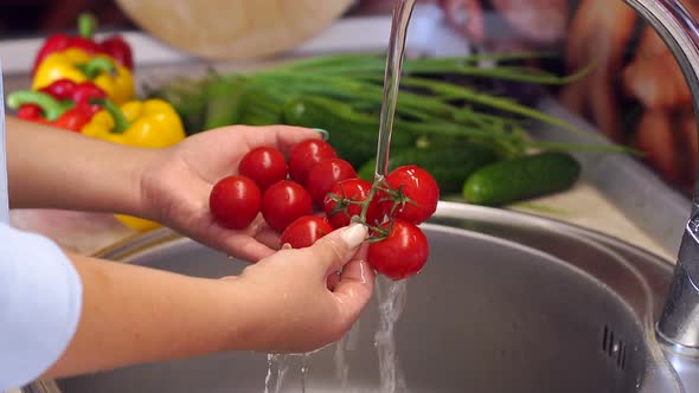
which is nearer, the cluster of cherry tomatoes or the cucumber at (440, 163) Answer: The cluster of cherry tomatoes
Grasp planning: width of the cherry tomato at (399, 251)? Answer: Approximately 0.033 m
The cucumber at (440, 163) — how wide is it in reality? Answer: Approximately 0.037 m
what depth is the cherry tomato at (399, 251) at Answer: Approximately 0.706 m
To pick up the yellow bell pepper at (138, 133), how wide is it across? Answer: Approximately 0.085 m
